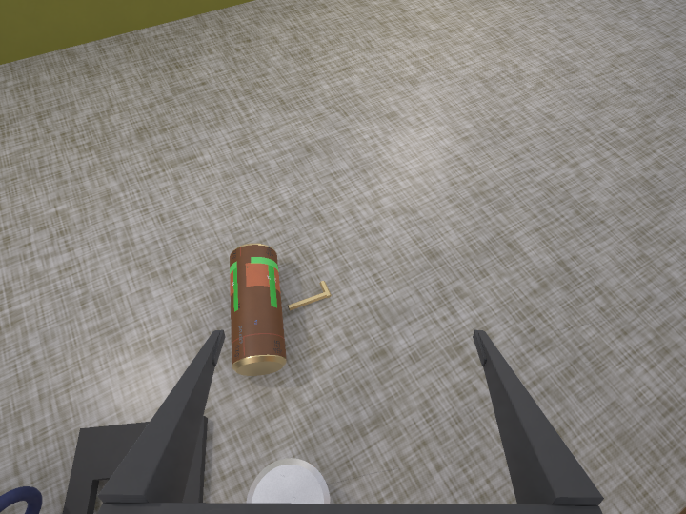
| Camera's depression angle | 59 deg |
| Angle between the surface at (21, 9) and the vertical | 0 deg |
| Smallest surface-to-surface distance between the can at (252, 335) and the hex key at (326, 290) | 12 mm |
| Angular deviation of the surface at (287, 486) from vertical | 90 deg |
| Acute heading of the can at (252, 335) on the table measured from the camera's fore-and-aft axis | 13 deg |
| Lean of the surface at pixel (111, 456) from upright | 90 deg |
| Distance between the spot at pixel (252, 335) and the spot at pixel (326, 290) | 110 mm |
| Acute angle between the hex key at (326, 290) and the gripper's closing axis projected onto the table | 23 deg |
